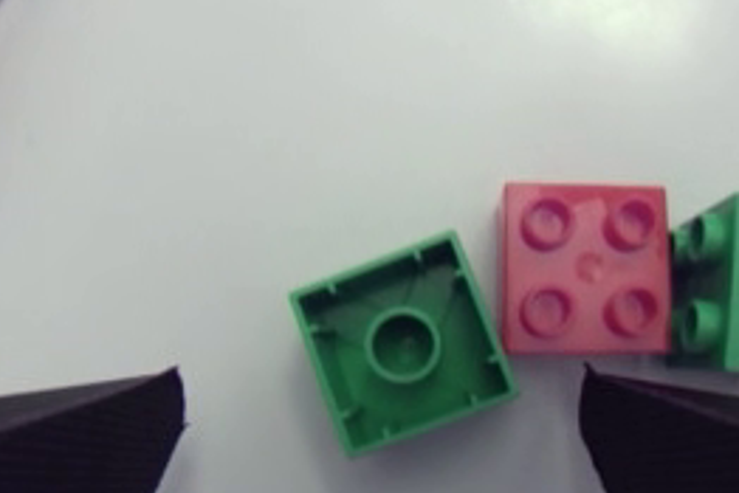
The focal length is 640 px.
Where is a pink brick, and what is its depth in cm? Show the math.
Pixel: (582, 266)
Edges: (585, 184), (585, 353)
Span in the image = 353 - 184 = 169 px
Physical span ≈ 3.0 cm
Depth = focal length · physical span / span in the image = 640 · 3.0 / 169 = 11.4 cm
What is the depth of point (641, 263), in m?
0.109
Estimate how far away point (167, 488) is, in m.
0.129
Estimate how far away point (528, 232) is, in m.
0.109
